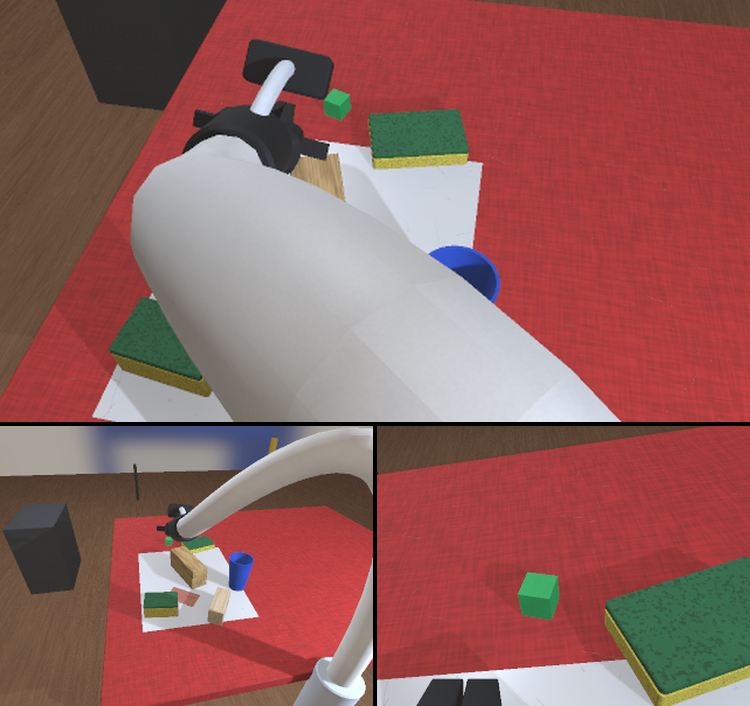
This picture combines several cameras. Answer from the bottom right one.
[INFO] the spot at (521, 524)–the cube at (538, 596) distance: 0.127m.
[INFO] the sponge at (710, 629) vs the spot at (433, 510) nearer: The sponge at (710, 629).
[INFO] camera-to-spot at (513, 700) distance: 0.206m.
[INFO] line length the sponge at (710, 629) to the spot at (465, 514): 0.265m.
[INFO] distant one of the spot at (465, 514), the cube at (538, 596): The spot at (465, 514).
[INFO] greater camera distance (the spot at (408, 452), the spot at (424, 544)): The spot at (408, 452).
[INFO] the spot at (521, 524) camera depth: 0.347m.
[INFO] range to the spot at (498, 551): 0.316m.
